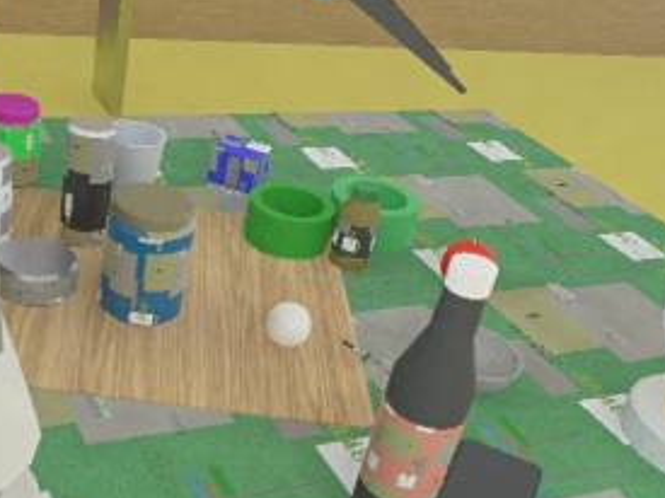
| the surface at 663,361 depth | 107.6 cm |
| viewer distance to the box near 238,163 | 121.0 cm |
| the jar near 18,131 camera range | 106.1 cm |
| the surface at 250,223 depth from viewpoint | 109.6 cm |
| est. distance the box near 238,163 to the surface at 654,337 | 51.8 cm |
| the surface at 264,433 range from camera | 81.3 cm |
